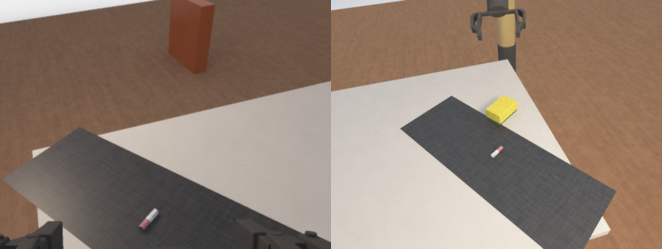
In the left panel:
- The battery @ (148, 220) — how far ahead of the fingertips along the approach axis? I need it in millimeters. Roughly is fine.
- About 299 mm.
